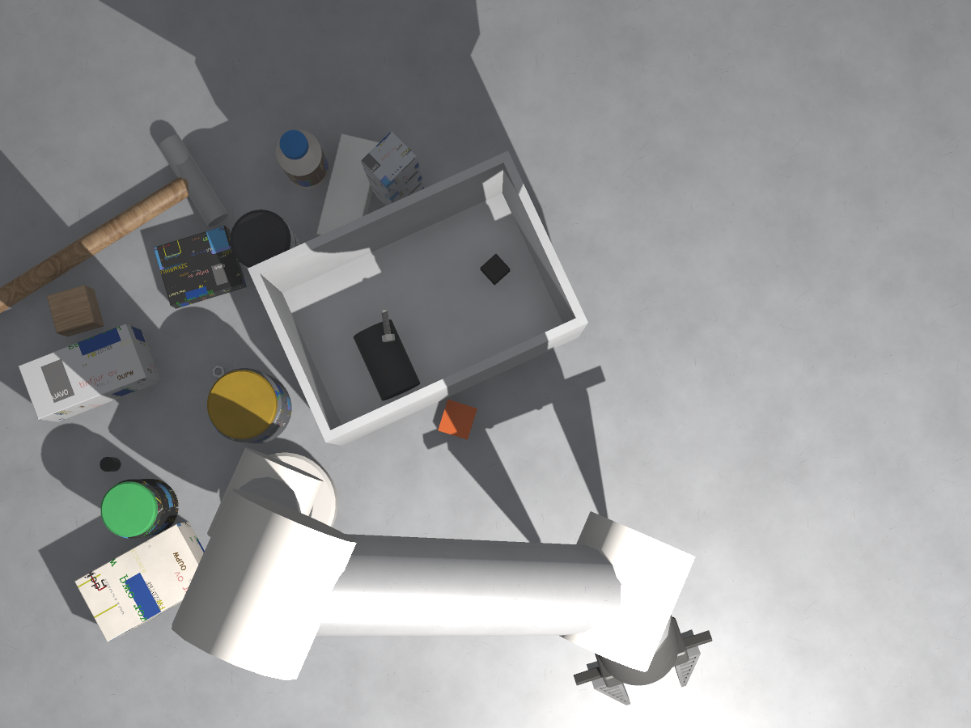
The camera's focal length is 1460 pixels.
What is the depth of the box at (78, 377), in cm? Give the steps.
Actual size ~ 13.9 cm
Edge pixels: (30, 396), (149, 350)
Size in the image = sqrt((149 - 30)**2 + (396 - 350)**2) = 128 px
Distance = focal length * actual size / size in the image = 1460 * 13.9 / 128 = 158.5 cm
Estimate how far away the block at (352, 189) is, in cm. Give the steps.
Actual size ~ 5.0 cm
Edge pixels: (328, 184), (371, 194)
Size in the image = sqrt((371 - 328)**2 + (194 - 184)**2) = 44 px
Distance = focal length * actual size / size in the image = 1460 * 5.0 / 44 = 165.9 cm
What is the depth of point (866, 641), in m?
1.661
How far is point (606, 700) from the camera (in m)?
1.657
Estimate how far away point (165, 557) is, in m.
1.602
